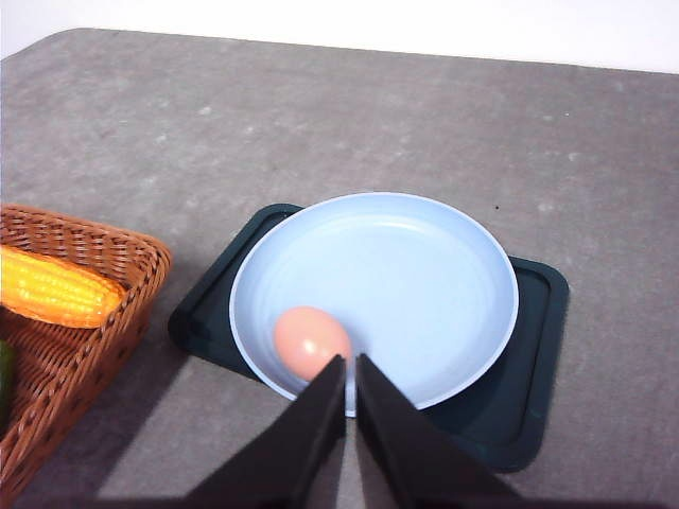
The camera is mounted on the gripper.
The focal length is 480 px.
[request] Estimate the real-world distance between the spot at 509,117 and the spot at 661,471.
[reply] 37.6 cm.
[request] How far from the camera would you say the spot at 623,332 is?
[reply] 32.9 cm.
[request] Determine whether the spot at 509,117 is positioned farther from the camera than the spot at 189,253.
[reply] Yes.
